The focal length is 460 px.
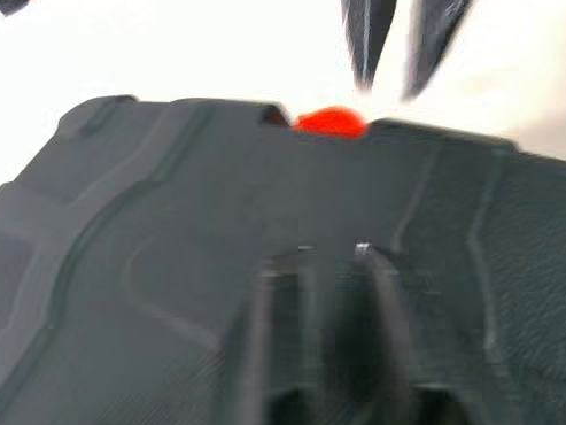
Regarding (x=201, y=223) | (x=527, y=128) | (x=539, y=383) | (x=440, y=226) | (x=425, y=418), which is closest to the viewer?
(x=425, y=418)

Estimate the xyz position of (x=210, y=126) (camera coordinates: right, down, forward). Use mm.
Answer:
(-24, -29, 156)

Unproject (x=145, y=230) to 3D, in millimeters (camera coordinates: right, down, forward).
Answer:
(-41, 5, 136)

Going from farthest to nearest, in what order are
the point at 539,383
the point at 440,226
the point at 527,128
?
the point at 527,128 > the point at 440,226 > the point at 539,383

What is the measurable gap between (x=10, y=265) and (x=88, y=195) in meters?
0.03

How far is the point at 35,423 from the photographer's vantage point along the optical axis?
111 millimetres

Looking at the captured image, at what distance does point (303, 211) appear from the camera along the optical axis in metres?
0.12

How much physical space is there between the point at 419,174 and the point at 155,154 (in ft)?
0.29

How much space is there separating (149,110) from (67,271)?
0.227 ft

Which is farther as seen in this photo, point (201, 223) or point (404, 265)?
point (201, 223)

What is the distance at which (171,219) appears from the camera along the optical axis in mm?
136

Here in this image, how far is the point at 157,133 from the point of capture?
163 millimetres

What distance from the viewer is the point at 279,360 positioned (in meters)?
0.06

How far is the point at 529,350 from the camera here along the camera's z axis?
87 mm

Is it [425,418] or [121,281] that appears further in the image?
[121,281]

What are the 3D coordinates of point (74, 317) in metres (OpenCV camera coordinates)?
(-0.058, 0.029, 0.126)

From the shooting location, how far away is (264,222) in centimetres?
12.3

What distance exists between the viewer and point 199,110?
0.16m

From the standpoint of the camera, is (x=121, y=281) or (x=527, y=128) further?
(x=527, y=128)

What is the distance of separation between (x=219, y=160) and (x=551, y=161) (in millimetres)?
93

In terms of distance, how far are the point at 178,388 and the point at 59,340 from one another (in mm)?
44

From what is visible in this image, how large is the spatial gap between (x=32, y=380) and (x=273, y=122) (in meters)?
0.10

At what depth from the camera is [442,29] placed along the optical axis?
0.12 meters
